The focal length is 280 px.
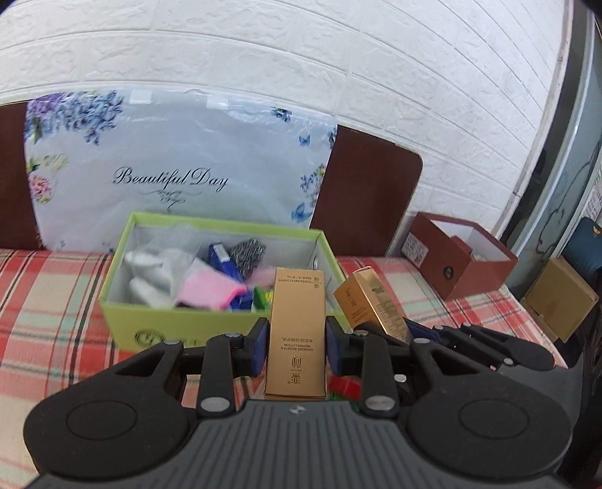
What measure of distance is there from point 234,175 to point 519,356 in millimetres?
402

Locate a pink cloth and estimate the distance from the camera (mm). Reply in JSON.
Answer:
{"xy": [209, 290], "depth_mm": 295}

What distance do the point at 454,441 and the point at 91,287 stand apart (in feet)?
1.39

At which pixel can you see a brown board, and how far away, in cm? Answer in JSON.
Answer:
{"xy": [369, 188], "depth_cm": 48.7}

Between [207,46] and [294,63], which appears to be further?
[294,63]

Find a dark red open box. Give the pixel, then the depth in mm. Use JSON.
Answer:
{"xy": [459, 260], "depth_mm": 475}

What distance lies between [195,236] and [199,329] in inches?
5.88

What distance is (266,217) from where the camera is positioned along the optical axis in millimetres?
451

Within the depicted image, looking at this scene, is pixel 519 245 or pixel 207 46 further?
pixel 519 245

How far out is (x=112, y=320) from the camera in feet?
0.75

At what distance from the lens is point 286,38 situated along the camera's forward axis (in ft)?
1.01

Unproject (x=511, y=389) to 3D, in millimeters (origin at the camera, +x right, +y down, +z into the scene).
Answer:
(58, 36, 52)

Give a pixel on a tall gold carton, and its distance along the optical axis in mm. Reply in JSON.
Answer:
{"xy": [296, 331], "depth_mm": 137}

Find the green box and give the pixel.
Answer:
[124, 301]

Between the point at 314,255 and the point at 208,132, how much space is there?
239 millimetres

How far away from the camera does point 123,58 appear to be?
0.25m

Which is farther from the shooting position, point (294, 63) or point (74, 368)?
point (294, 63)

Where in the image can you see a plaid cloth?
[45,301]

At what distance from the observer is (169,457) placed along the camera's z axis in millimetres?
40

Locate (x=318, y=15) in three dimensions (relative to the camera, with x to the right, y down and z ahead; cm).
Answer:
(3.0, -34.6, 29.3)

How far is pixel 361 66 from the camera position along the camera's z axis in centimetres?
36.2

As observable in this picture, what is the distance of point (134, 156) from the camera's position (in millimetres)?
320

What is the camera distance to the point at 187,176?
366mm
